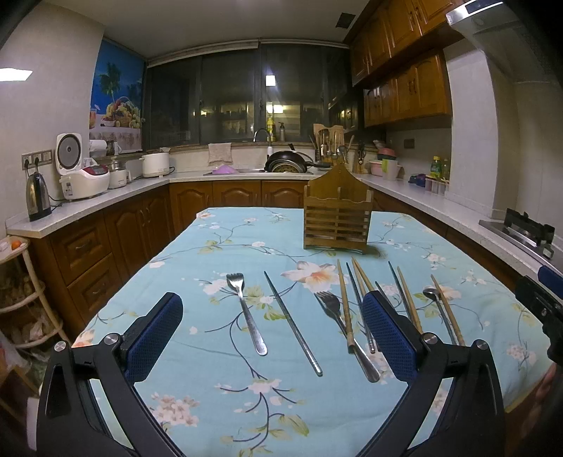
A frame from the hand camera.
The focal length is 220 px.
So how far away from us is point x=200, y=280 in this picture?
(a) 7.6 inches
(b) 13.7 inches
(b)
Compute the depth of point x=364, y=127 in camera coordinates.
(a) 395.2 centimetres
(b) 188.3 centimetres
(b)
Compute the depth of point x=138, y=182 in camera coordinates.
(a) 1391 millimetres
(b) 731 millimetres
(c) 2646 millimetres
(a)
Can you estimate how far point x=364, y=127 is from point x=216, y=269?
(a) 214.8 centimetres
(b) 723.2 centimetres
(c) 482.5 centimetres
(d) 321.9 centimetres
(a)
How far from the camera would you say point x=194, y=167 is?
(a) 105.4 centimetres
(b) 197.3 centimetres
(b)
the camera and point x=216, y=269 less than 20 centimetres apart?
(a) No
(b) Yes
(a)
